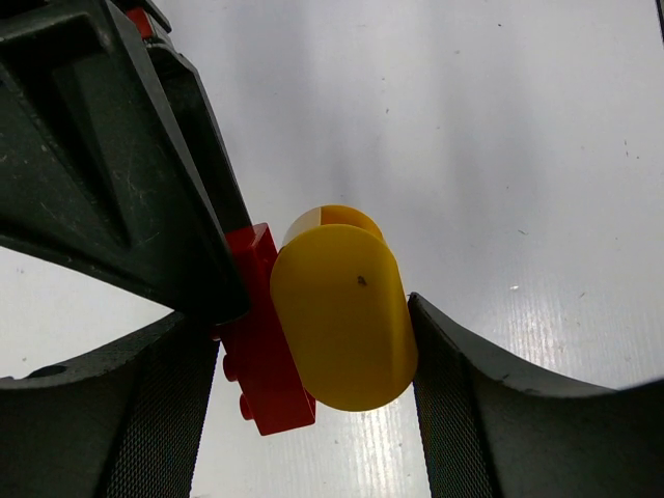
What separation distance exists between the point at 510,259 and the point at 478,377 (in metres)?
0.239

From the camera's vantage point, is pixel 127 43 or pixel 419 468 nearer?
pixel 127 43

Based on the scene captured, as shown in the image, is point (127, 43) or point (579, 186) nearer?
point (127, 43)

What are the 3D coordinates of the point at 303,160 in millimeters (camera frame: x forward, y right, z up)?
(328, -22, 74)

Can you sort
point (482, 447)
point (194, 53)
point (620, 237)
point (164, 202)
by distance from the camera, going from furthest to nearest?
point (194, 53) > point (620, 237) > point (164, 202) > point (482, 447)

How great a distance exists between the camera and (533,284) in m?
0.288

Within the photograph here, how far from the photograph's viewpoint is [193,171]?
0.330 ft

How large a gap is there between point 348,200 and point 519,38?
0.576 ft

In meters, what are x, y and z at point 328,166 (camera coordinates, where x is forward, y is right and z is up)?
(0.324, -0.002, 0.068)

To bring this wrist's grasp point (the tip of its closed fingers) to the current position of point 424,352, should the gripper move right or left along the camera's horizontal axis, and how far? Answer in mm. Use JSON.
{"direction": "right", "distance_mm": 33}

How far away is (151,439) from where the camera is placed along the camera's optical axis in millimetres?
91

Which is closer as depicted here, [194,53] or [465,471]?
[465,471]

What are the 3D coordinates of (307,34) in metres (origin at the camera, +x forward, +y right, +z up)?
(0.335, -0.019, 0.180)

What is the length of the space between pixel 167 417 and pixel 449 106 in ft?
0.949

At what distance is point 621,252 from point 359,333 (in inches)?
9.93

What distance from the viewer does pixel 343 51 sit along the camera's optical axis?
32.8 cm

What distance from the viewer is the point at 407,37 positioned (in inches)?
12.51

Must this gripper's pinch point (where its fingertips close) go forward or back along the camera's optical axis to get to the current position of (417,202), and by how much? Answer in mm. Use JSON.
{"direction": "forward", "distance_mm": 159}

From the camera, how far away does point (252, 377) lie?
0.409 feet

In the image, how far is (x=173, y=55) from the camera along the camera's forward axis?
0.423 ft

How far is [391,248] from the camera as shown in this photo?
0.310 meters

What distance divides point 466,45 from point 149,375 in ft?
1.054

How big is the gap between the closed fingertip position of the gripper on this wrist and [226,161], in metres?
0.065

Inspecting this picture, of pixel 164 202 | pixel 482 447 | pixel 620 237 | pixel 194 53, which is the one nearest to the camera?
pixel 482 447

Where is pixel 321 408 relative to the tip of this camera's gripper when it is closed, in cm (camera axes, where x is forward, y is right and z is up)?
(16.3, -0.1, -10.3)

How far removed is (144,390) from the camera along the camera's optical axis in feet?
0.285

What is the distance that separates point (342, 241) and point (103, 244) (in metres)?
0.061
